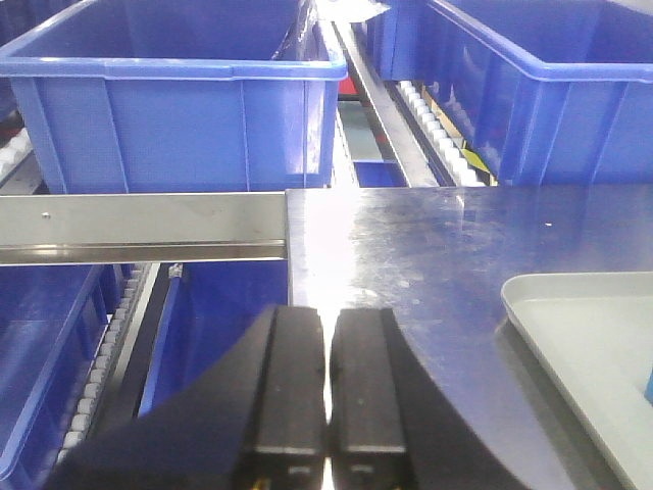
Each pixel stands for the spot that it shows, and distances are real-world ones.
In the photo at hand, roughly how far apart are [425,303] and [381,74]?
0.592m

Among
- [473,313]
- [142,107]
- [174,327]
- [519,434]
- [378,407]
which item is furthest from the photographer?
[174,327]

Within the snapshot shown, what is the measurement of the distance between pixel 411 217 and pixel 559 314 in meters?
0.190

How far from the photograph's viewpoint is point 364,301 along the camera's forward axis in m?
0.380

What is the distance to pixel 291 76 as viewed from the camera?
494 millimetres

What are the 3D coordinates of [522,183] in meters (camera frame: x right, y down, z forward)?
(0.239, -0.047, 0.591)

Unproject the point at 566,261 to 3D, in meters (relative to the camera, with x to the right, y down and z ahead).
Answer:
(0.213, 0.033, 0.435)

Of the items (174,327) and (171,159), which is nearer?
(171,159)

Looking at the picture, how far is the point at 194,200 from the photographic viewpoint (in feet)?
1.901

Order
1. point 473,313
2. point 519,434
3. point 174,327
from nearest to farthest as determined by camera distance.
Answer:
point 519,434 < point 473,313 < point 174,327

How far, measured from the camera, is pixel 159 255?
62.3 cm

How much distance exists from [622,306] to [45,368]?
0.910m

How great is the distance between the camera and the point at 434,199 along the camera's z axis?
57.9 cm

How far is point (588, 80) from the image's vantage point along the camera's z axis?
0.501m

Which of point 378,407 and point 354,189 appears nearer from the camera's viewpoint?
point 378,407

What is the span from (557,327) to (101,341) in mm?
1125

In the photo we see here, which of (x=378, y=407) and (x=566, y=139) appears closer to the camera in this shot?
(x=378, y=407)

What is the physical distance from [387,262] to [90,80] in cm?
33.5

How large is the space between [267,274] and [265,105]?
76.9 cm

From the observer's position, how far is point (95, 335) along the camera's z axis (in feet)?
3.805

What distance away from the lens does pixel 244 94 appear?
0.502m

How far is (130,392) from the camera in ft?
3.658

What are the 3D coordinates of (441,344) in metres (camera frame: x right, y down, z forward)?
(0.082, 0.082, 0.339)
